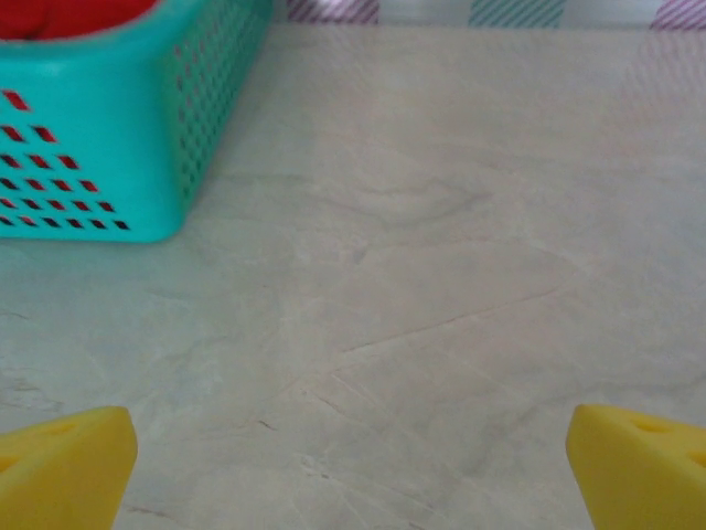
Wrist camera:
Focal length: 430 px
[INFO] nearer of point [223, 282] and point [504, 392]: Point [504, 392].
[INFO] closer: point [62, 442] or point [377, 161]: Point [62, 442].
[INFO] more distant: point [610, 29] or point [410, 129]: Point [610, 29].
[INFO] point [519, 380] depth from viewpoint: 164mm.
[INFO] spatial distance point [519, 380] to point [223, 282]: 130mm.
